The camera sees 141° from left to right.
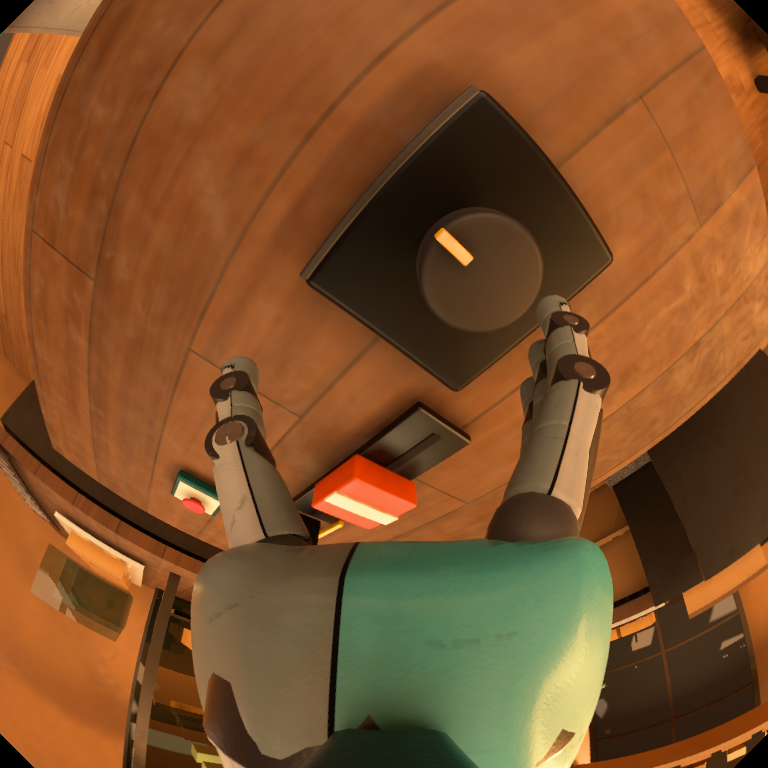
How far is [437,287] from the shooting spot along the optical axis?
0.494 ft

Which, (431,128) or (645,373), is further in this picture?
(645,373)

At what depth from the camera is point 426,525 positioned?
481 millimetres

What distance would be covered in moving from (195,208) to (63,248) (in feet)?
0.648

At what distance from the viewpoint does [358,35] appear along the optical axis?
111mm

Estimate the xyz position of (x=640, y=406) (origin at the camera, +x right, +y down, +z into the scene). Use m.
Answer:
(0.329, 0.029, 0.307)

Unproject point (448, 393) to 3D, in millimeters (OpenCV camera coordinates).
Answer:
(62, 9, 298)

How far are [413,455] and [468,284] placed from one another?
21.9 centimetres

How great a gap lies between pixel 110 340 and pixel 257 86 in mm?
304

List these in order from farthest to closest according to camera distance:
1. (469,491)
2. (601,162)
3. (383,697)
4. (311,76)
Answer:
(469,491) → (601,162) → (311,76) → (383,697)

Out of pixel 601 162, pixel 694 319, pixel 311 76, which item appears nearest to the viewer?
pixel 311 76

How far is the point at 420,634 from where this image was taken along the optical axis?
0.082 feet

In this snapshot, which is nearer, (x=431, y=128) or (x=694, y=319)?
(x=431, y=128)

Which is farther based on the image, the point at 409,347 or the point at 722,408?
the point at 722,408

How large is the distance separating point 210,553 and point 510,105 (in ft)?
3.415

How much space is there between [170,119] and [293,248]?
0.513ft

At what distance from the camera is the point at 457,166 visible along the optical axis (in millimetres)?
151

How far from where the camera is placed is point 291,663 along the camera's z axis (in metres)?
0.023

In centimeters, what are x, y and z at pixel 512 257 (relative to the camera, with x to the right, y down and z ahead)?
(6.4, -6.3, 13.8)

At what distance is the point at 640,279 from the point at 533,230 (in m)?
0.142

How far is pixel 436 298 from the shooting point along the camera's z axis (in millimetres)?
154

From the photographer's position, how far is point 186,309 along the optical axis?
0.796 ft

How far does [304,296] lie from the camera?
238 millimetres
